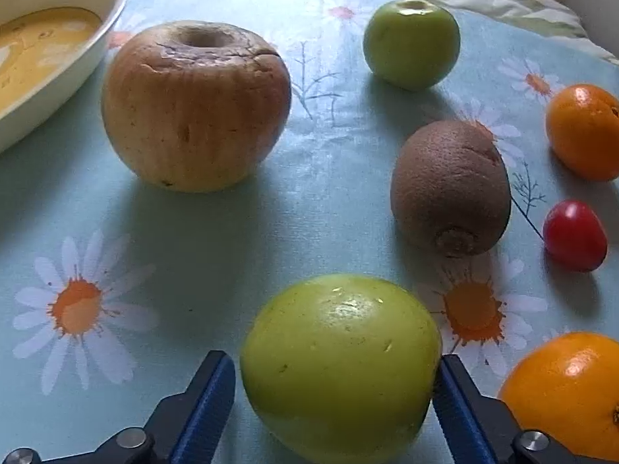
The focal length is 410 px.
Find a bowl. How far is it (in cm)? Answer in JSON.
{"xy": [24, 65], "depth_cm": 18.0}
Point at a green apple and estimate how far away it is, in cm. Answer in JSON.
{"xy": [339, 360], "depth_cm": 9.2}
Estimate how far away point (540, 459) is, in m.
0.067
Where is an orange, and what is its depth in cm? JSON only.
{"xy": [581, 389], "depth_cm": 9.7}
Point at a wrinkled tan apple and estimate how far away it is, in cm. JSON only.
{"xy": [196, 98], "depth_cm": 11.2}
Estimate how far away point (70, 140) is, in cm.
16.5
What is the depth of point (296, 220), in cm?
16.2
